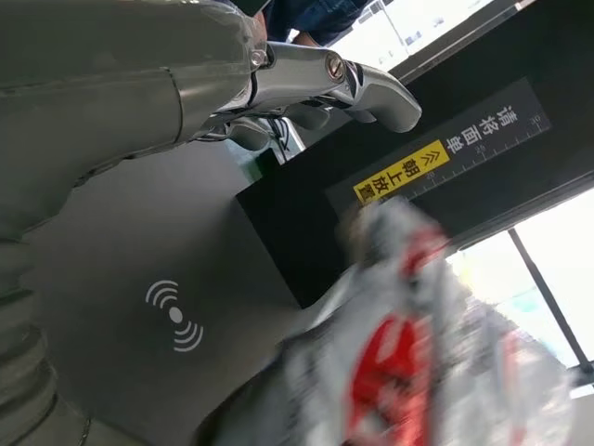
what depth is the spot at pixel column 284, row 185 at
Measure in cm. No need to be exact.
43cm

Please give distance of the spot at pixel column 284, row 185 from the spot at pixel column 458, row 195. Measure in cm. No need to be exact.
17cm

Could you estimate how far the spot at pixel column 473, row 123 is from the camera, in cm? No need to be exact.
35cm

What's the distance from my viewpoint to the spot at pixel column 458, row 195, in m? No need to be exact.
0.36m

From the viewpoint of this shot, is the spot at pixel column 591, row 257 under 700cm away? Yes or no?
Yes

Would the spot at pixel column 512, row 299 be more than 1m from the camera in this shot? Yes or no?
Yes

